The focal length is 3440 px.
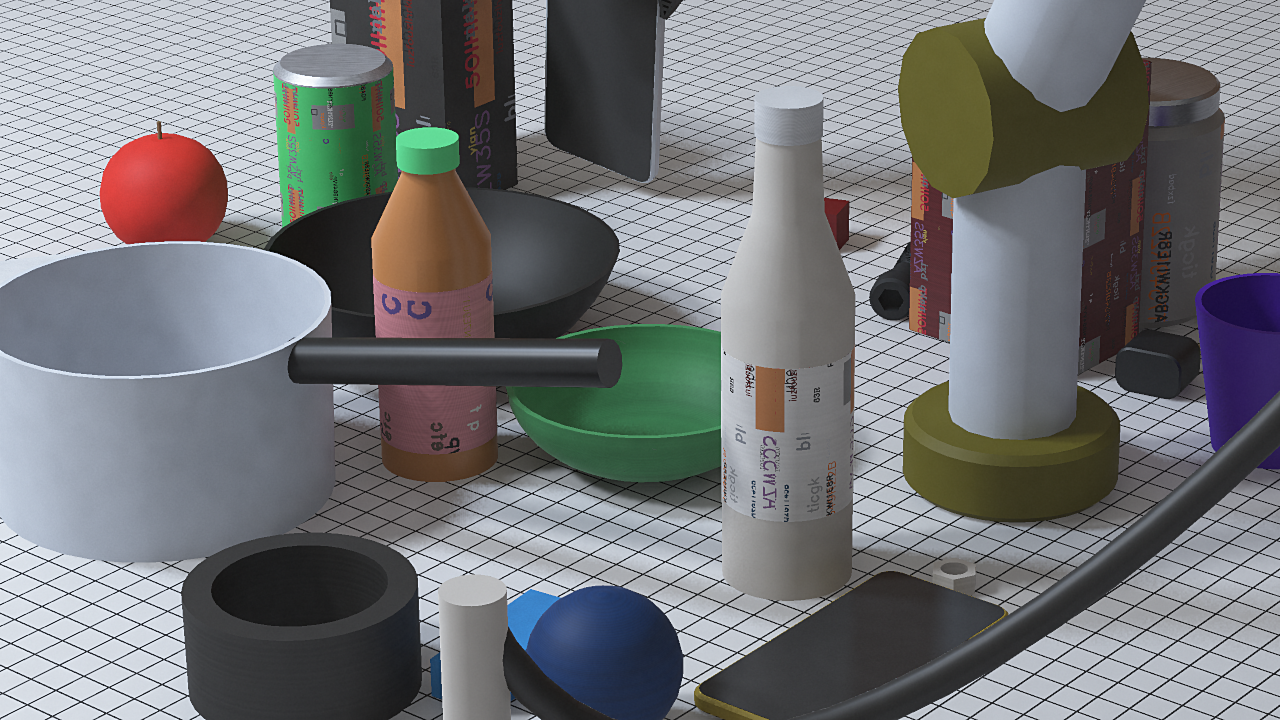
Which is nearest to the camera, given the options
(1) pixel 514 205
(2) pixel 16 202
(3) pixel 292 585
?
(3) pixel 292 585

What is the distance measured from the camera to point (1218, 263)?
1928 mm

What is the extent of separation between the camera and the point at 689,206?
2021 millimetres

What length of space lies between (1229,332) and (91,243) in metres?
0.68

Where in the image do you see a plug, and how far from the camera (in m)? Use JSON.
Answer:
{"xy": [1157, 364], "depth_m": 1.754}

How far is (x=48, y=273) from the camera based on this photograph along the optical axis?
5.568ft

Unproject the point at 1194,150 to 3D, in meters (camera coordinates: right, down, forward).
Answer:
(0.291, -0.110, 1.804)

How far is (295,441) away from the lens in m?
1.62

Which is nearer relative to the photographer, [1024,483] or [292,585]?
[292,585]

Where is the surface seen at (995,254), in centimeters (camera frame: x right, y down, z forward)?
(16.5, -4.9, 160.0)

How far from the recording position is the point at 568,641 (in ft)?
4.63

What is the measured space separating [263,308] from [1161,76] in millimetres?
494

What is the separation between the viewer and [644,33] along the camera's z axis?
6.410 feet

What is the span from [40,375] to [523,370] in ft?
0.74

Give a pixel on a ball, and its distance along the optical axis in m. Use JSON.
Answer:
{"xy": [610, 652], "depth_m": 1.407}

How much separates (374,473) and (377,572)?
0.20m

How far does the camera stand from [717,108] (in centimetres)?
217.9

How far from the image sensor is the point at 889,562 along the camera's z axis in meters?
1.60

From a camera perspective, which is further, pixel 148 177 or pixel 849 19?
pixel 849 19
